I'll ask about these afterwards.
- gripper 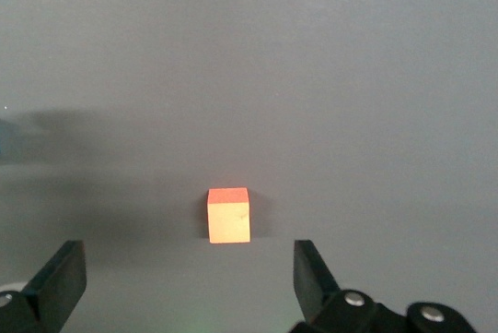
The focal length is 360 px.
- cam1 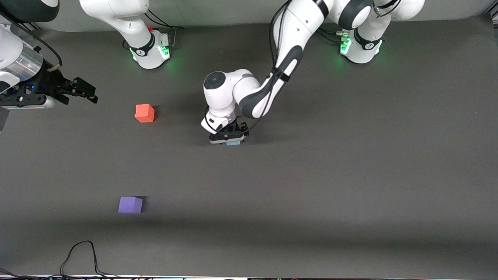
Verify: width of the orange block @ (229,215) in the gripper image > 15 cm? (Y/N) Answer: N
